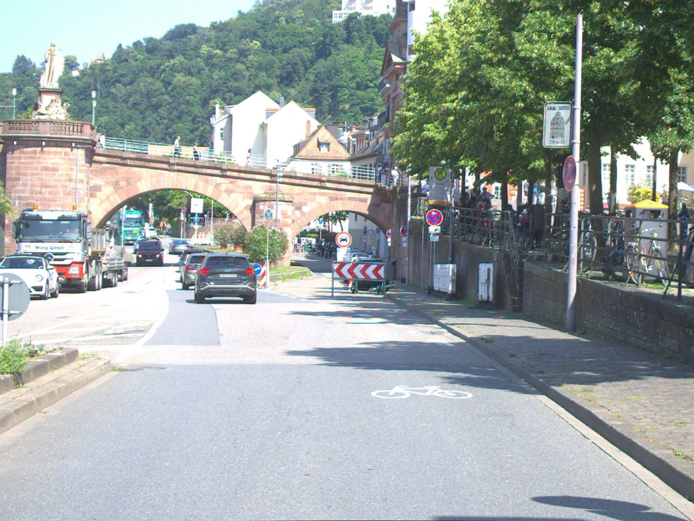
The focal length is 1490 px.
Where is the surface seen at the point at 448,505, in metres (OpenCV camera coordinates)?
(0.59, 1.40, 8.58)

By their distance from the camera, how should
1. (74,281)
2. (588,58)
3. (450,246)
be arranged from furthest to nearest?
(450,246) → (74,281) → (588,58)

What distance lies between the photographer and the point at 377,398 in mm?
14594

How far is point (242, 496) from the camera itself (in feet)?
29.1

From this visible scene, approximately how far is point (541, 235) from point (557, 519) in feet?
97.5

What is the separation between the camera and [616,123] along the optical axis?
29099 mm

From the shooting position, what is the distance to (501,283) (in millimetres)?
35738

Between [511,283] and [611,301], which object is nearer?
[611,301]

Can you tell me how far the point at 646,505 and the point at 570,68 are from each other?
18884mm

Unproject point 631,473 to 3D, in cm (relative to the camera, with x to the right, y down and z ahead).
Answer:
(190, 141, 991)

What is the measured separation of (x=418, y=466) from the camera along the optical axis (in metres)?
10.1

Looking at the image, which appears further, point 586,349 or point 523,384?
point 586,349

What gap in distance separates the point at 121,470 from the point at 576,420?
4.77 metres

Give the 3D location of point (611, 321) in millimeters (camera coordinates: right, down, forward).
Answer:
(4181, 948, 23443)

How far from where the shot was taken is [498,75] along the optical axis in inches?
1149

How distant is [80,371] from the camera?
16.2 m

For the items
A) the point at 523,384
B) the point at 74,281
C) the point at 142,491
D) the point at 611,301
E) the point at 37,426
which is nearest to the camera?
the point at 142,491

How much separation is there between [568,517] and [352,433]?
3.69 m

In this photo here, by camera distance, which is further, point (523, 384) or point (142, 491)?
point (523, 384)

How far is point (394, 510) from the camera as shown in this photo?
328 inches

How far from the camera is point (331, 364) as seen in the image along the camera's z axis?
63.2 feet

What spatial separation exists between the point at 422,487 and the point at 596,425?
12.8 feet

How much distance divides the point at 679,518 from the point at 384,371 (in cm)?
978
